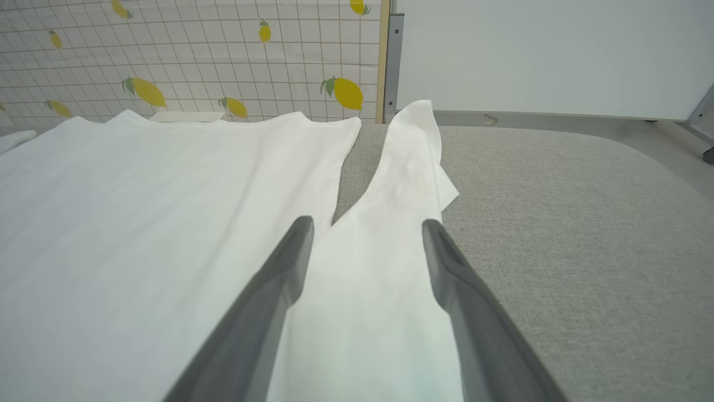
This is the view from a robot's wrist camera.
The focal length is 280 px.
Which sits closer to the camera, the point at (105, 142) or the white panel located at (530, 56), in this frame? The point at (105, 142).
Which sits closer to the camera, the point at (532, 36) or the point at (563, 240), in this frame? The point at (563, 240).
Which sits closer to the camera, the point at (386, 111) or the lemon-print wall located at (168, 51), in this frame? The lemon-print wall located at (168, 51).
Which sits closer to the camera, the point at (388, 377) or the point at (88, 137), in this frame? The point at (388, 377).
